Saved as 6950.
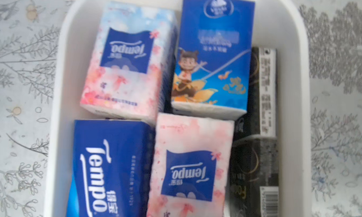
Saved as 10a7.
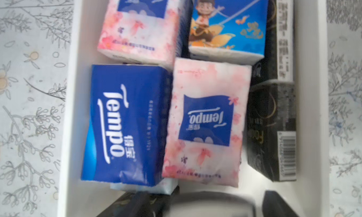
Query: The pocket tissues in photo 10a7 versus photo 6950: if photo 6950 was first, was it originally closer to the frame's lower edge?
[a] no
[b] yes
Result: b
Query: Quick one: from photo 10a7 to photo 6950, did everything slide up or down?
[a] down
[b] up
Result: a
